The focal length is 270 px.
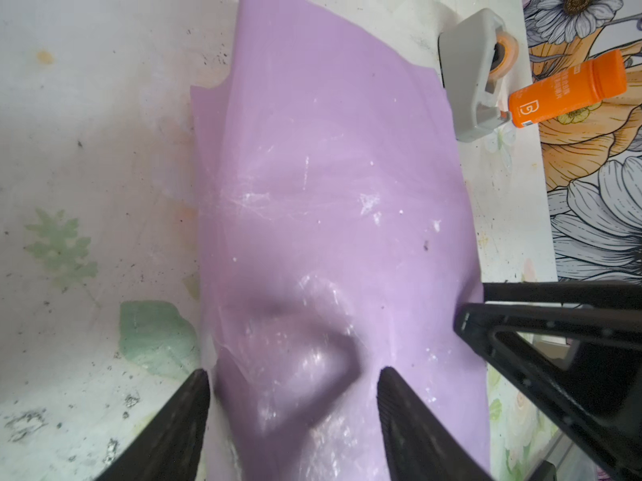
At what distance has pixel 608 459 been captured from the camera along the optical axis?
113mm

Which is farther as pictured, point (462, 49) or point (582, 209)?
point (582, 209)

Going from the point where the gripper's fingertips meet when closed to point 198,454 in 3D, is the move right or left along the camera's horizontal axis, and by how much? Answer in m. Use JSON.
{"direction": "left", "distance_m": 0.029}

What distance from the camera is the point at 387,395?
91 mm

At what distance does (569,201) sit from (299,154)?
25.86 inches

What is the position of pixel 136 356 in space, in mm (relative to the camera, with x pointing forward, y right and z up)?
(128, -92, -54)

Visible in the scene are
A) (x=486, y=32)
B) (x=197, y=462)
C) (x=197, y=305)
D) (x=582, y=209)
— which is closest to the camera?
(x=197, y=462)

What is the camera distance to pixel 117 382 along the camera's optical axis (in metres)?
0.12

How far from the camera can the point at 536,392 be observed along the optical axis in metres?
0.12

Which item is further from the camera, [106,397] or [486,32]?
[486,32]

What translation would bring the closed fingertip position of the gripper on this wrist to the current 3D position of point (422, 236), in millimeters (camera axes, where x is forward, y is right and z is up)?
(26, 53, 50)

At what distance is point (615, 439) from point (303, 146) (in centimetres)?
15.3

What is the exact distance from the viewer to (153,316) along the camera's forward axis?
133 millimetres

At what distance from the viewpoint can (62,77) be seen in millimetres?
115

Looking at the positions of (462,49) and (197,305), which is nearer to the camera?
(197,305)

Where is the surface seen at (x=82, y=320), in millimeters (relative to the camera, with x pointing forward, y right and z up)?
(115, -110, -34)

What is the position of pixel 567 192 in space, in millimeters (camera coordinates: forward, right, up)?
(552, 458, 86)

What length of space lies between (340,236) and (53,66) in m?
0.15

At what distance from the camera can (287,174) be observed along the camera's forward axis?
91mm

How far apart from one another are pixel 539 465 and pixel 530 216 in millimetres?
326

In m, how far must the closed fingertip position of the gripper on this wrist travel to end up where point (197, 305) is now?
0.08

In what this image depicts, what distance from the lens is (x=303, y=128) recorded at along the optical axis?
3.67 inches

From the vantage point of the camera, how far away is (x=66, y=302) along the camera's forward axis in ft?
0.37

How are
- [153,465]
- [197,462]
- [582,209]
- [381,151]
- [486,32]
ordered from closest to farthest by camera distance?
[153,465] < [197,462] < [381,151] < [486,32] < [582,209]

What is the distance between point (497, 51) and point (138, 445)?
15.91 inches

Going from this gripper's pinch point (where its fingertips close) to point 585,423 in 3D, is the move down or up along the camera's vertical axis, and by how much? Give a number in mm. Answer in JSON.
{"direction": "down", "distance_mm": 18}

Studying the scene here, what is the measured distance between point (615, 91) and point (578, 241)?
0.896 feet
